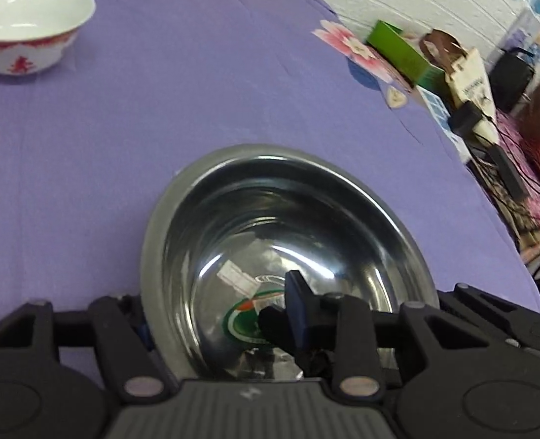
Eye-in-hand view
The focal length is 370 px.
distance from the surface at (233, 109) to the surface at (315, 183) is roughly 15.0 cm
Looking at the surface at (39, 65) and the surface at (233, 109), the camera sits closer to the surface at (39, 65).
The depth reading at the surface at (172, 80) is 28.8 cm.
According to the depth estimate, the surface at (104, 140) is 22.2 cm from the camera.
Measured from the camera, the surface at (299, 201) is 18.2 cm away.
